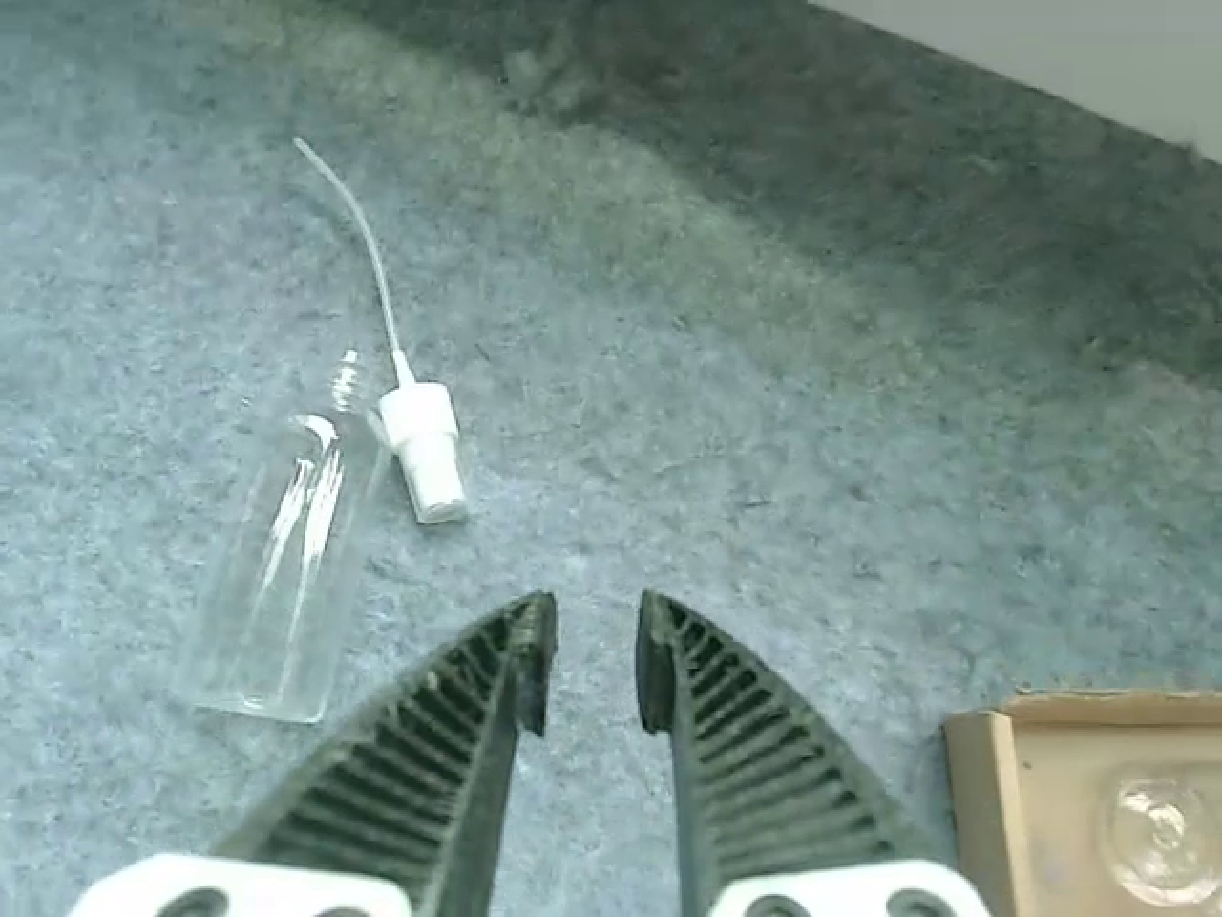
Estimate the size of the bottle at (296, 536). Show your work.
Real span ≈ 12.2 cm
Edges: (244, 713), (352, 352)
Span in the image = √((352 − 244)² + (713 − 352)²) = 377 px
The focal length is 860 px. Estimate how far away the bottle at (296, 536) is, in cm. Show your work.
Distance from the camera = focal length × real span / span in the image = 860 × 12.2 / 377 = 27.8 cm
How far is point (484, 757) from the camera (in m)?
0.089
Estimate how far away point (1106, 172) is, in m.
0.329
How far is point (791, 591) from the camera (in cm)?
27.5
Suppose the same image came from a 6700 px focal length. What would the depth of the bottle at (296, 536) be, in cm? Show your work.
Distance from the camera = focal length × real span / span in the image = 6700 × 12.2 / 377 = 216.8 cm
